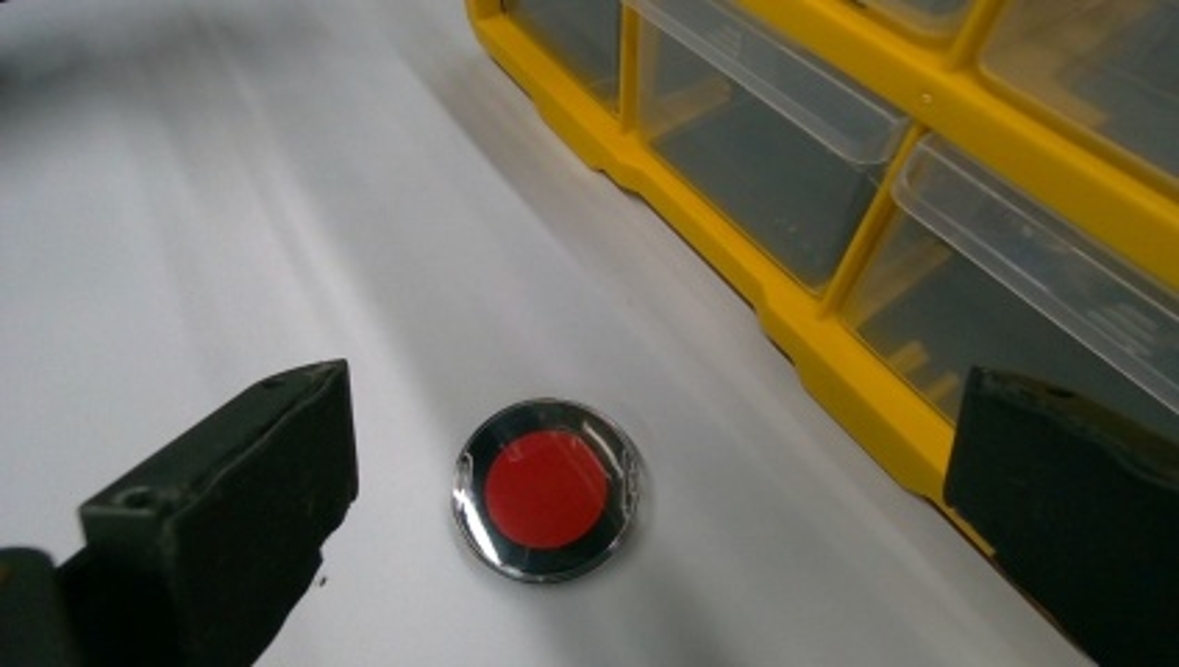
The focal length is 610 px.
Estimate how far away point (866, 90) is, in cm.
15.5
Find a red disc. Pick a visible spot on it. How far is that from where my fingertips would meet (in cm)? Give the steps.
Where the fingertips would meet: at (636, 368), depth: about 11.2 cm
Red disc: at (549, 490), depth: about 20.0 cm
Ahead = object depth - fingertip depth = 20.0 - 11.2 = 8.8 cm
Right of the fingertips: about -2.2 cm
Down from the fingertips: about 4.6 cm
Distance = sqrt(ahead^2 + right^2 + down^2) = sqrt(8.8^2 + (-2.2)^2 + 4.6^2) = 10.2 cm
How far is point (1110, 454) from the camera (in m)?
0.065
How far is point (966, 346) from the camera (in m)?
0.176
